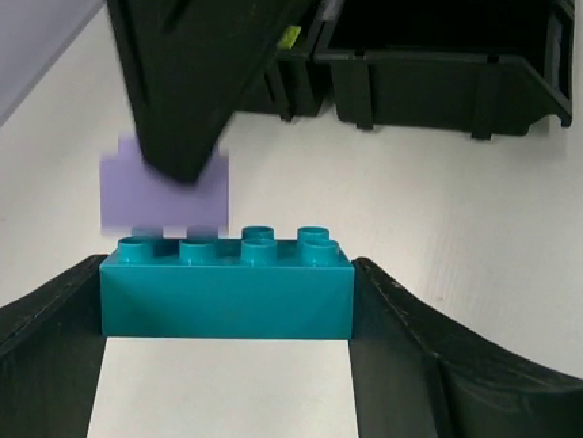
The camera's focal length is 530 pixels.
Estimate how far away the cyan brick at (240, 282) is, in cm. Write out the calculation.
Actual span ≈ 6.2 cm
Endpoints: (100, 280), (352, 284)
Apparent span = √((352 - 100)² + (284 - 280)²) = 252 px
Depth = focal length × actual span / apparent span = 530 × 6.2 / 252 = 13.0 cm
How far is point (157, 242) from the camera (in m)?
0.137
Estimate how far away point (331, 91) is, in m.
0.474
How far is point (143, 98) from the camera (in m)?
0.113
